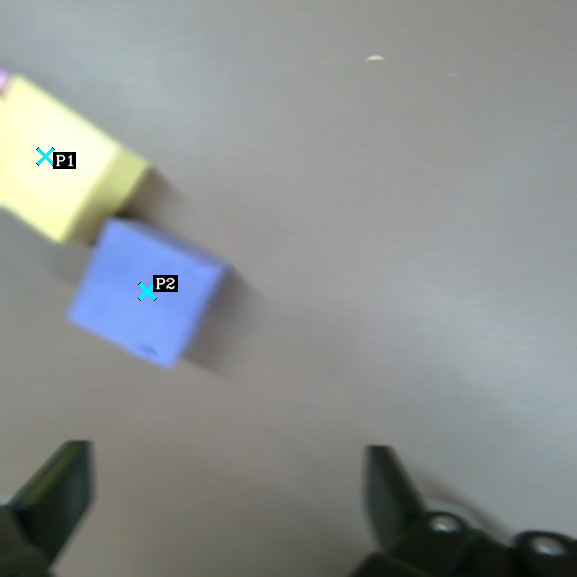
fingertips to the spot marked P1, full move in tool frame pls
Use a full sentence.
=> The displacement from the fingertips to the spot marked P1 in the end-effector frame is 3.9 inches to the left, 4.9 inches up and 3.3 inches forward.
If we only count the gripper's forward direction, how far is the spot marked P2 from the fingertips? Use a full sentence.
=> Along where the gripper points, the separation between its tips and the spot marked P2 is 3.4 inches.
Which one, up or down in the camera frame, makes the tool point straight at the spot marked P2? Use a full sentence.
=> To line up on the spot marked P2, the camera view shows the gripper should go up.
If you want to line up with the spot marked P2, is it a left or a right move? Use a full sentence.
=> Compared with the jaws, the spot marked P2 is off to the left.
